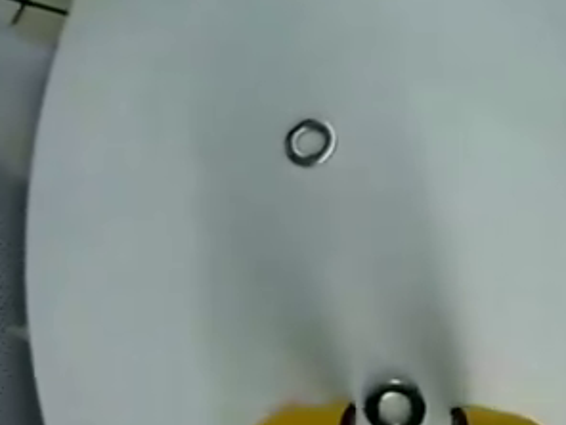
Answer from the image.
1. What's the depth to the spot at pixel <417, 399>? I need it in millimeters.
It's 113 millimeters away.
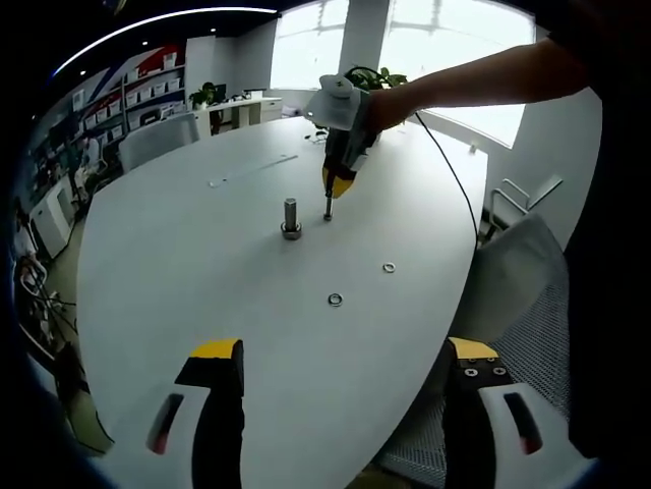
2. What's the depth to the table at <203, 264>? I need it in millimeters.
It's 286 millimeters away.
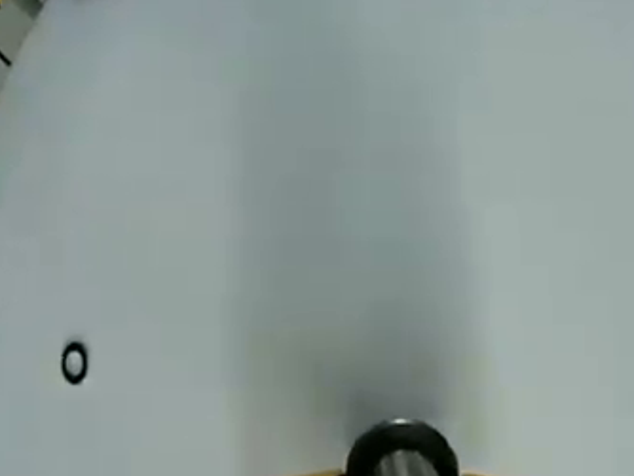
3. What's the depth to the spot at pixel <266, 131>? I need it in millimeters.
It's 175 millimeters away.
